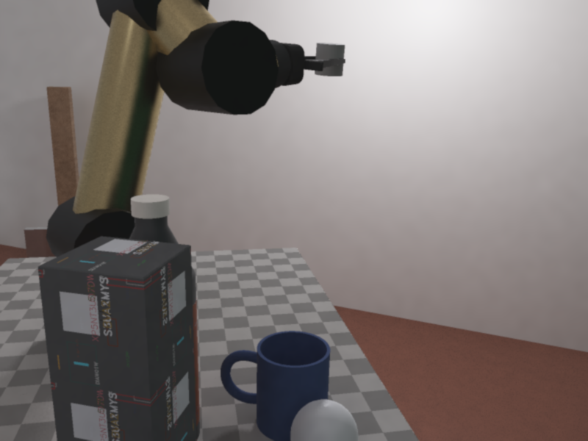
which nearer the point at [58, 217] vs the cylinder near [330, 54]: the point at [58, 217]
the mug near [282, 381] camera range: 45 cm
estimated 3D distance, the point at [148, 146] to the mug near [282, 381]: 32 cm
camera-to-point at [148, 146] distance: 60 cm
further back: the point at [576, 424] or the point at [574, 109]: the point at [574, 109]
proximity winner the point at [262, 371] vs the point at [475, 269]: the point at [262, 371]
the point at [569, 130] distance from viewpoint: 236 cm
